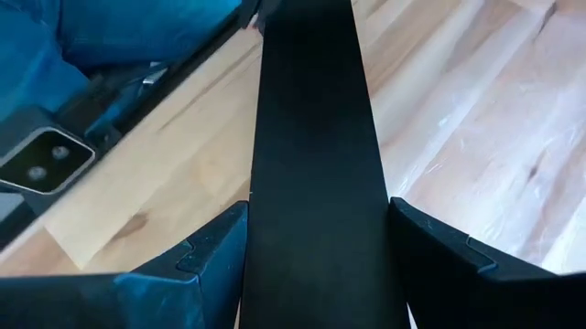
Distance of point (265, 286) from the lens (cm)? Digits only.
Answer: 8.8
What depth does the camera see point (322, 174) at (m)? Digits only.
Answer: 0.108
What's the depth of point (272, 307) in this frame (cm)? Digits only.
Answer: 8.4
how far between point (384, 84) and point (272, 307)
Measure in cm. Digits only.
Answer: 19.2
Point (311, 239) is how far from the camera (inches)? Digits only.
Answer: 3.7
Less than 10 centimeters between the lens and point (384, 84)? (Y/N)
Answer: N.
